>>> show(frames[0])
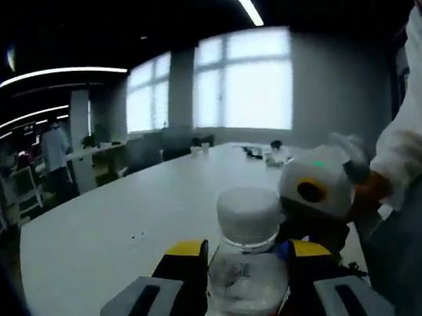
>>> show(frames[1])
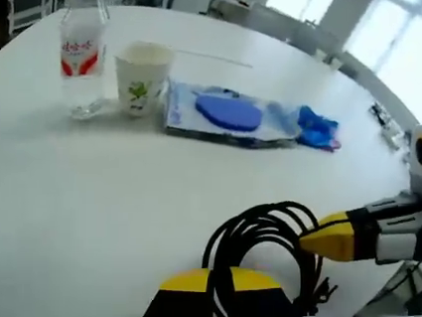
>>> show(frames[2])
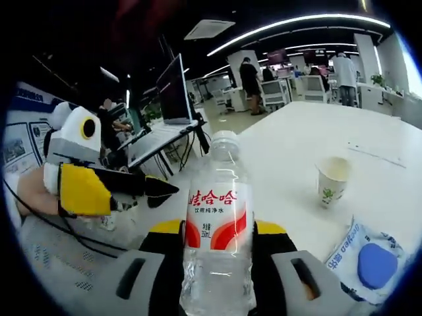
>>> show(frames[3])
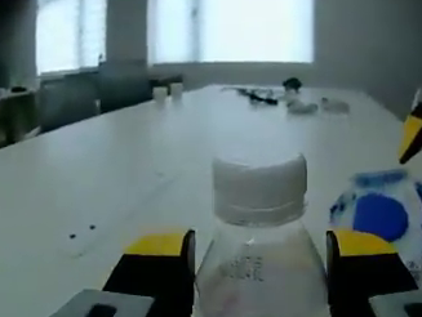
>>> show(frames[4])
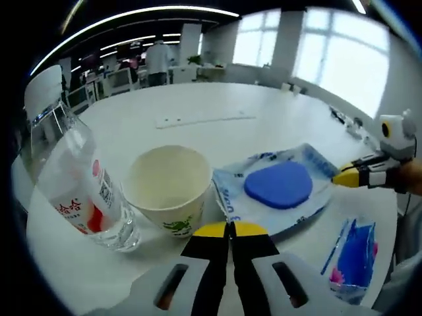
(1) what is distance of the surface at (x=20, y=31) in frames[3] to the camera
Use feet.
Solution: 12.1 ft
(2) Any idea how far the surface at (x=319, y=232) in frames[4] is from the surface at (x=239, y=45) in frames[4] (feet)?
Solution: 15.5 ft
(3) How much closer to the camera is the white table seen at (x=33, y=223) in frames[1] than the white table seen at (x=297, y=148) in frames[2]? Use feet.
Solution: 0.9 ft
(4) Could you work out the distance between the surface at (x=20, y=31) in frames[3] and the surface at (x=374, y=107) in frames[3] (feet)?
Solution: 17.6 ft
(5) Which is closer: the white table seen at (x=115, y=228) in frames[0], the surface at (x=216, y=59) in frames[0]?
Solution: the white table seen at (x=115, y=228) in frames[0]
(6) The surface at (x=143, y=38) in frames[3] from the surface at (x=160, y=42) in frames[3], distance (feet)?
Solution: 0.8 ft
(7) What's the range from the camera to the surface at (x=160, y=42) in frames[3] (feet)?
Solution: 9.0 ft
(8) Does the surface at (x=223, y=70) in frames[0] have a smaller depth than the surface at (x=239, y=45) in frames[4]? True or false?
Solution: true
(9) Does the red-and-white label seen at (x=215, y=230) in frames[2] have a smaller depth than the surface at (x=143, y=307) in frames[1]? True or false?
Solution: true
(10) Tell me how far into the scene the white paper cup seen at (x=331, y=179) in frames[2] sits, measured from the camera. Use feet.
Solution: 0.5 ft
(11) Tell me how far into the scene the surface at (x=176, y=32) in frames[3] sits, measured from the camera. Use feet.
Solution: 8.7 ft
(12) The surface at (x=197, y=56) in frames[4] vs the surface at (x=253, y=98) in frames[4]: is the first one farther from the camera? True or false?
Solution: true
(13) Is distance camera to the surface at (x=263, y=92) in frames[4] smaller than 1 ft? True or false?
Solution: false
